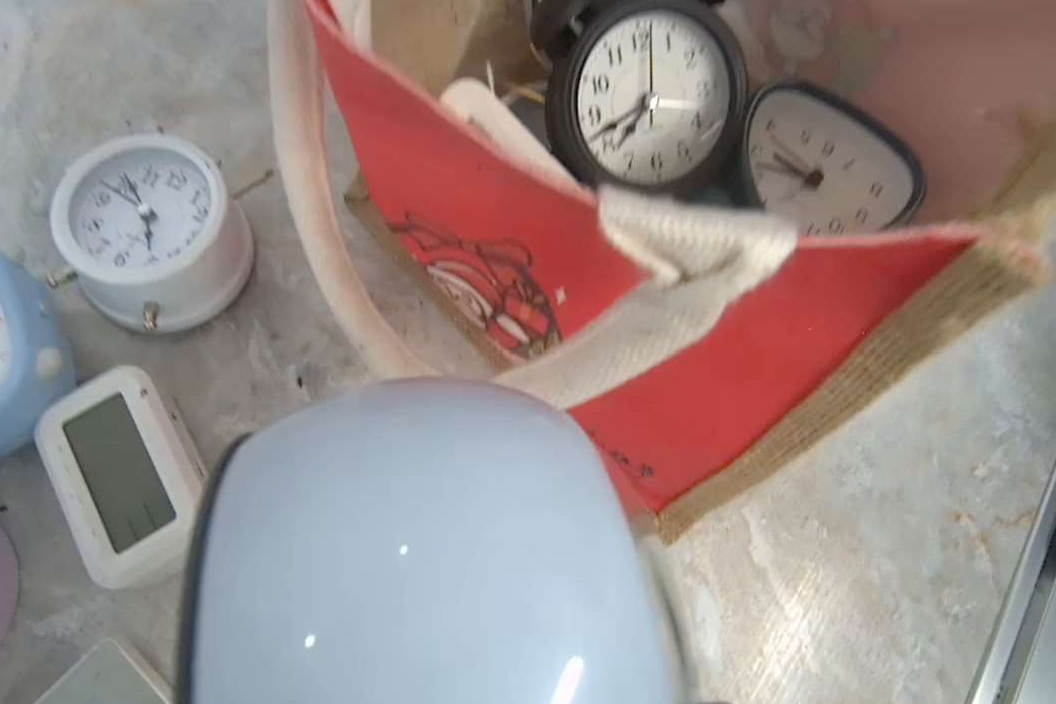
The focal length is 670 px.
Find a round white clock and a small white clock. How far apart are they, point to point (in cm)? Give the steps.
Round white clock: at (148, 220), depth ≈ 32.7 cm
Small white clock: at (114, 442), depth ≈ 30.0 cm
Difference across the image ≈ 9.7 cm
Depth difference = 32.7 − 30.0 = 2.7 cm
Distance = √(difference across the image² + depth difference²) = √(9.7² + 2.7²) = 10.1 cm
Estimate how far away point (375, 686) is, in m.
0.074
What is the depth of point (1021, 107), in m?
0.268
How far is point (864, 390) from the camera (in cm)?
16.4
